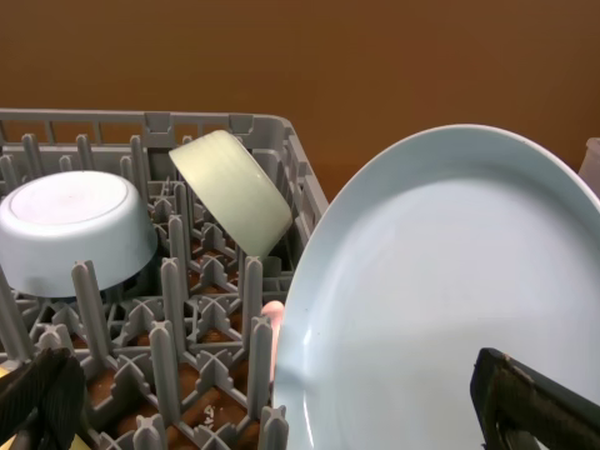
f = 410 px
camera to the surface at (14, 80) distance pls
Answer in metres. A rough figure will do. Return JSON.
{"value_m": 0.51}
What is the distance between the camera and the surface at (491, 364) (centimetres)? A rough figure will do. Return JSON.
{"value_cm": 9}
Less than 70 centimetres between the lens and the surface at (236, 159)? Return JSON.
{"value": true}
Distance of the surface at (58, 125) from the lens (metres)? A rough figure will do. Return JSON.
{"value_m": 0.45}
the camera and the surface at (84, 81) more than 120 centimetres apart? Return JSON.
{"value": false}
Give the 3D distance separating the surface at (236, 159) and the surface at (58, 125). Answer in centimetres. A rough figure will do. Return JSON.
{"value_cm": 30}
